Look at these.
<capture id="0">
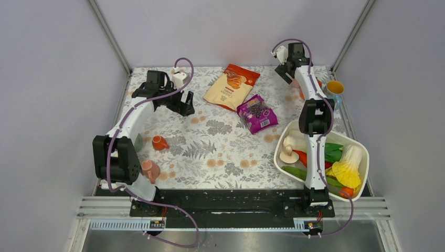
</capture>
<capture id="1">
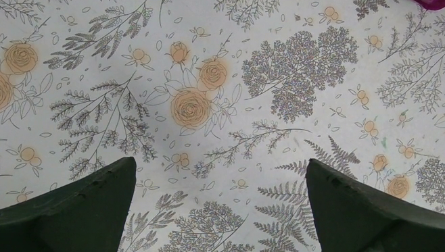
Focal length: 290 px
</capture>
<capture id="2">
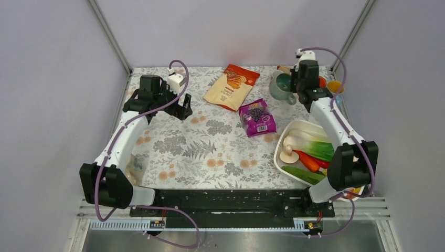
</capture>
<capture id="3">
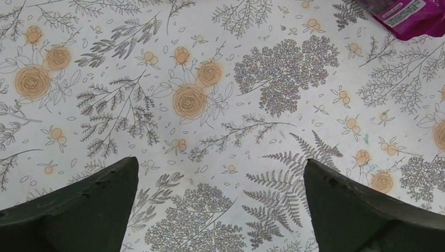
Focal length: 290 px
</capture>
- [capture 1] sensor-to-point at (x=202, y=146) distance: 294 millimeters
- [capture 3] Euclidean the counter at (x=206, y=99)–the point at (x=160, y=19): 109 millimeters
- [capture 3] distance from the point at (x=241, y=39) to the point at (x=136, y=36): 124 millimeters
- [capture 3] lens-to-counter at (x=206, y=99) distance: 345 millimeters
